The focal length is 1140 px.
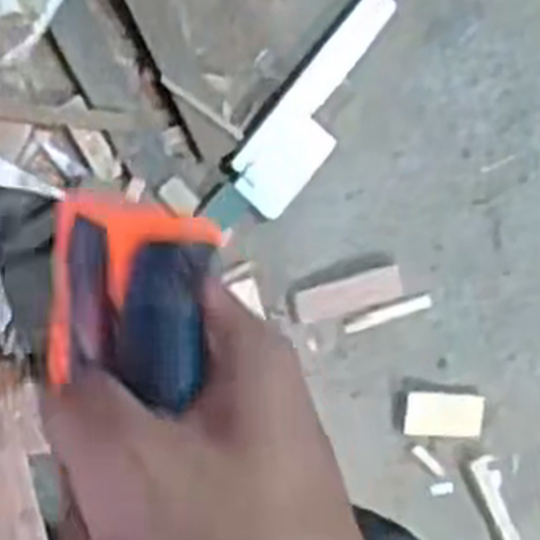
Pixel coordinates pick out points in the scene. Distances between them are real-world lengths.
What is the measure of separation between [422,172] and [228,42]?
0.270m

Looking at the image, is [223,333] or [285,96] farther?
[285,96]

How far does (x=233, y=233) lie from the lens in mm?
1273

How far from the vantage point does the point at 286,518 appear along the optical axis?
25.3 cm

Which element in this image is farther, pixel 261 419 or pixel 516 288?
pixel 516 288

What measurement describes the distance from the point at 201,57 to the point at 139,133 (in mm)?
114

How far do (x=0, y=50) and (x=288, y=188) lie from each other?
2.591 feet

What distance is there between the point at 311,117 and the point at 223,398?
3.423ft

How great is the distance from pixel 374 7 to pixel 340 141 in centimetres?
15.1

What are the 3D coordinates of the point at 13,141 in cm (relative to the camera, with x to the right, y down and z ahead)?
(-27.4, -13.8, 120.7)

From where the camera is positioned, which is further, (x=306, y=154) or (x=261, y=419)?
(x=306, y=154)

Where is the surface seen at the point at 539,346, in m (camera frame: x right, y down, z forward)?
(0.320, 0.092, 1.391)

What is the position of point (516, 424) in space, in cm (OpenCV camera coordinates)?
(29.4, 18.5, 138.9)

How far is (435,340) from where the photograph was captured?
1.358 m

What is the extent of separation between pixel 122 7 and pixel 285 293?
0.365m

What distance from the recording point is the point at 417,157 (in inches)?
52.78

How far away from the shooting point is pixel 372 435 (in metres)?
1.355

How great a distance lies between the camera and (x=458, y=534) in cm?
136.9

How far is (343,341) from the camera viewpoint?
4.388 feet

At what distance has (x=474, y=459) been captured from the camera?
1376mm

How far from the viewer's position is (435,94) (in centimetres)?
133.8
